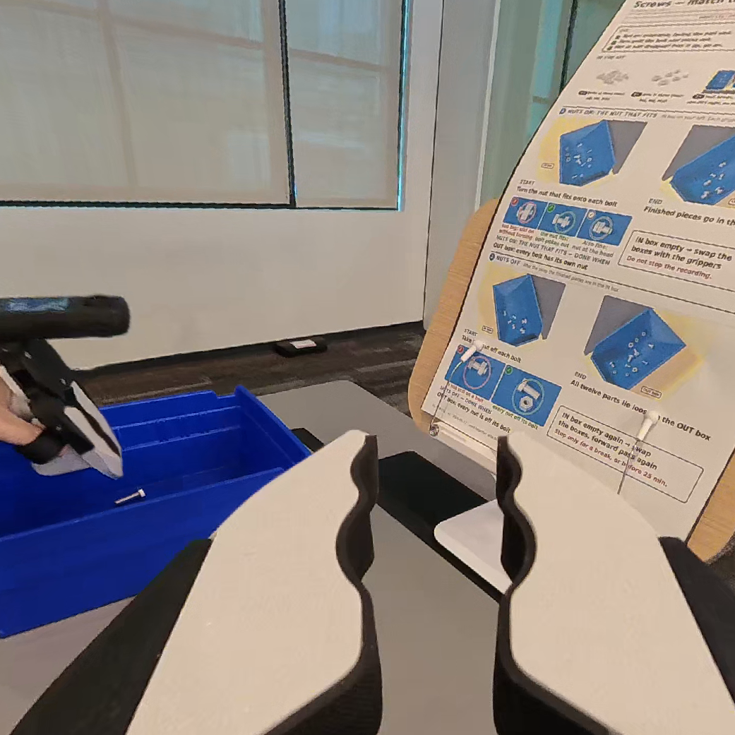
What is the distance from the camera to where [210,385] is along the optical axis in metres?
2.922

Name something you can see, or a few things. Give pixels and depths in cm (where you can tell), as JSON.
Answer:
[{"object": "thin bolt", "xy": [133, 496]}, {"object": "bin", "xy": [59, 560], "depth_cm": 46.9}]

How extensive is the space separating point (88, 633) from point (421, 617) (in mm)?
280

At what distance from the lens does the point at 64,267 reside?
2.834m

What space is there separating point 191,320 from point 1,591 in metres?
2.830

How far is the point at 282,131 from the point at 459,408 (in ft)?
9.903

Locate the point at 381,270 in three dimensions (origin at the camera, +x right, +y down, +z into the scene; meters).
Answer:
(0.129, -0.561, 3.744)

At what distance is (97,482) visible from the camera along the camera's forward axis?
0.666 metres

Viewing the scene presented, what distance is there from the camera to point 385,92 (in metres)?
3.510

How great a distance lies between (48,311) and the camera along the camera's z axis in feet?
1.673

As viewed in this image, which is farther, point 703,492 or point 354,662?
point 703,492

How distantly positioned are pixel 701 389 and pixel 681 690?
37.5cm

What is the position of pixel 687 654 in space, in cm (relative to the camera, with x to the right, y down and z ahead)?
(4.2, 3.7, 6.3)

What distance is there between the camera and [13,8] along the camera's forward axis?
260.6 cm

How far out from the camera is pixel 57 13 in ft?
8.796

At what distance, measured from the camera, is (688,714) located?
5.6cm
